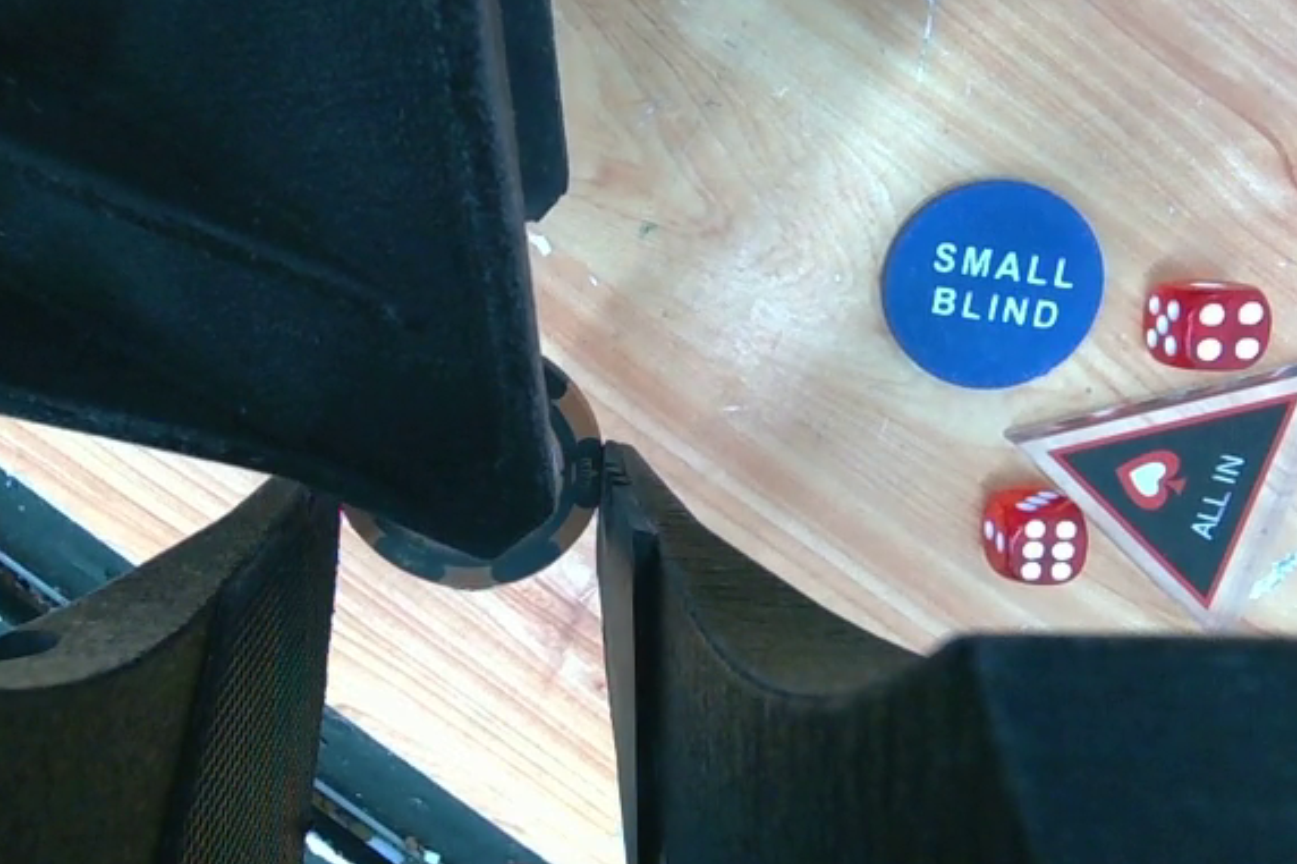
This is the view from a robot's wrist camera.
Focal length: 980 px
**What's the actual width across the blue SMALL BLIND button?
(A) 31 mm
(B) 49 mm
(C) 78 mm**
B

